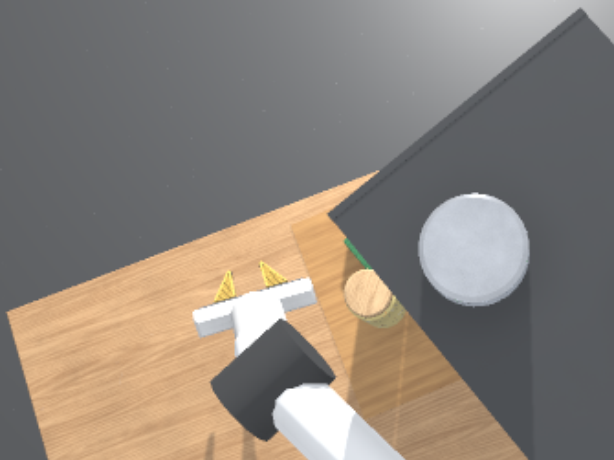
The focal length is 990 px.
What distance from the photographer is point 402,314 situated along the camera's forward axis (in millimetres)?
1271

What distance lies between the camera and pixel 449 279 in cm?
74.2

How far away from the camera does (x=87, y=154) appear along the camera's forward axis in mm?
2192

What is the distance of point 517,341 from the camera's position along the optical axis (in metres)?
0.755

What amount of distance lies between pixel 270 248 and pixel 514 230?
0.650 meters

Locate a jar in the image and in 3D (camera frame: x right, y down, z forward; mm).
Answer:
(372, 299), at (78, 83, 1178)

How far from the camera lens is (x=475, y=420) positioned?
124.8cm

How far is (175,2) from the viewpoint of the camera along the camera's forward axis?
7.270ft

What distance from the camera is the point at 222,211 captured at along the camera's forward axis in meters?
2.100

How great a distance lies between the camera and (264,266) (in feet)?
4.088

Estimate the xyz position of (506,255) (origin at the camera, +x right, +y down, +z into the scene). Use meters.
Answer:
(0.150, 0.019, 0.735)

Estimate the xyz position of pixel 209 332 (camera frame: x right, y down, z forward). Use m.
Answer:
(-0.107, 0.117, 1.156)

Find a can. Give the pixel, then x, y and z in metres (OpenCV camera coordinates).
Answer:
(473, 250), at (0.126, 0.015, 0.742)
